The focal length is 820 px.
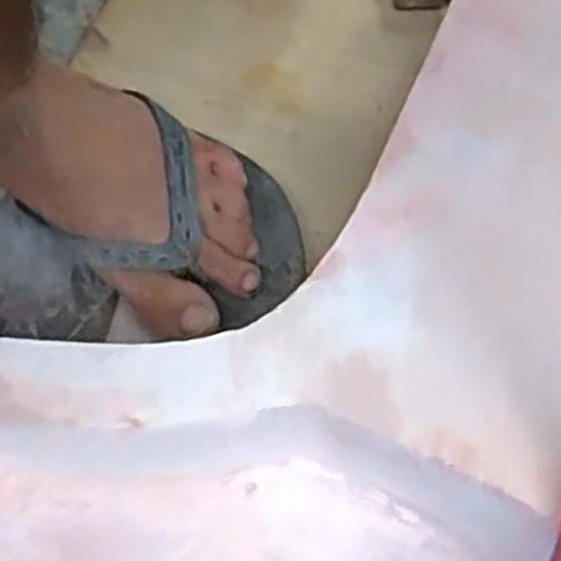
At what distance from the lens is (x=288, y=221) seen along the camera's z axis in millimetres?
477

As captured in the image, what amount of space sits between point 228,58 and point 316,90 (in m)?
0.063

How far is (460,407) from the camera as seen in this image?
0.309 m

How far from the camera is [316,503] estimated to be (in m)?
0.375

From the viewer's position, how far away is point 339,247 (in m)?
0.344

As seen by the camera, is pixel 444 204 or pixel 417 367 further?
pixel 444 204

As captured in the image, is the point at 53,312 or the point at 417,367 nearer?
the point at 417,367

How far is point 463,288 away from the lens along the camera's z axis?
338 mm

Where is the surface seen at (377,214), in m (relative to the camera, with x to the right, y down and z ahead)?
(0.041, -0.028, 0.351)

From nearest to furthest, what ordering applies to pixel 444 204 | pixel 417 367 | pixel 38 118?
pixel 417 367 → pixel 444 204 → pixel 38 118

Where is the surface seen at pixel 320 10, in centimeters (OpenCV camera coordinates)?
(2.7, -18.7, 58.6)

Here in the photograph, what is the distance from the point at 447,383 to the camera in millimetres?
315

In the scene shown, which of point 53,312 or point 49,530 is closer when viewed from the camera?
point 49,530

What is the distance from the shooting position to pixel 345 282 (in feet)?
1.105

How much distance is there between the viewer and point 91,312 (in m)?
0.474

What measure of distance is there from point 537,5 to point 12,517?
1.135 feet

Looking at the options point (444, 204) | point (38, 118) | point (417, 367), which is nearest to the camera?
point (417, 367)

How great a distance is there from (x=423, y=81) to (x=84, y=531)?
0.258 m

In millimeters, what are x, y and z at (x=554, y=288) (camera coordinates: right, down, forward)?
(110, 4, 333)

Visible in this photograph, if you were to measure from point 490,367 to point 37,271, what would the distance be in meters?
0.286

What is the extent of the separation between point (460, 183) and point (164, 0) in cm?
31.6

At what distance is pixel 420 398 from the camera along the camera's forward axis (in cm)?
31.2

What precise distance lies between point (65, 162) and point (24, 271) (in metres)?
0.085
